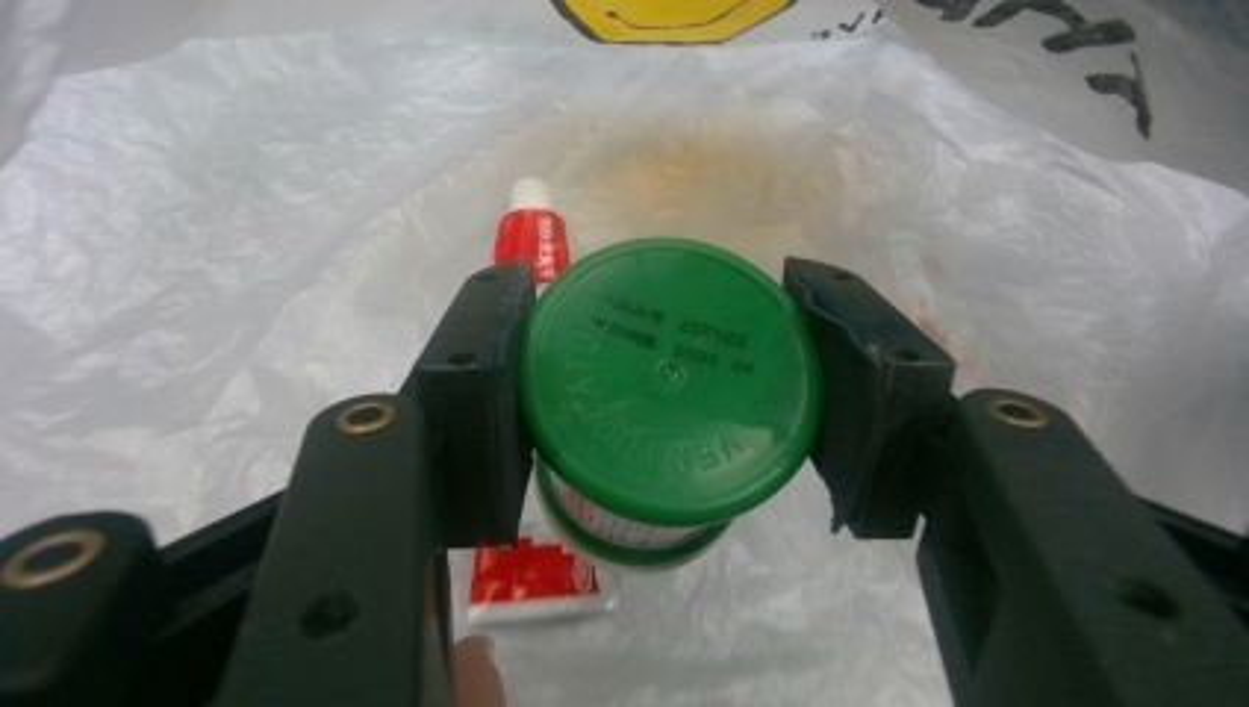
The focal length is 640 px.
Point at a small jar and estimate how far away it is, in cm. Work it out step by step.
Position in the image: (670, 387)
Opposite edges: (613, 245), (724, 524)
Apparent span = sqrt((724 - 613)^2 + (524 - 245)^2) = 300 px
Real span: about 3.6 cm
Distance from the camera = focal length * real span / apparent span = 640 * 3.6 / 300 = 7.7 cm
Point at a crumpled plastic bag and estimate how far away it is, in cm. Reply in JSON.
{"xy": [222, 266], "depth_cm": 18.6}
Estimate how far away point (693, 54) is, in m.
0.28
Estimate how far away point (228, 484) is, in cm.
15.2
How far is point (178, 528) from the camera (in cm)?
14.5
